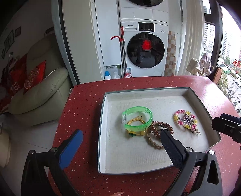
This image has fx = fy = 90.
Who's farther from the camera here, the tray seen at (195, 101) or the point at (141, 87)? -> The point at (141, 87).
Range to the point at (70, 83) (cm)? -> About 100.9 cm.
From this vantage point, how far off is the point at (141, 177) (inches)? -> About 5.3 in.
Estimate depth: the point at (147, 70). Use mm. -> About 1200 mm.
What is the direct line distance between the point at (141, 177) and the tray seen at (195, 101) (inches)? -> About 10.7 in.
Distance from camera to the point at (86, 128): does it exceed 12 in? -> No.
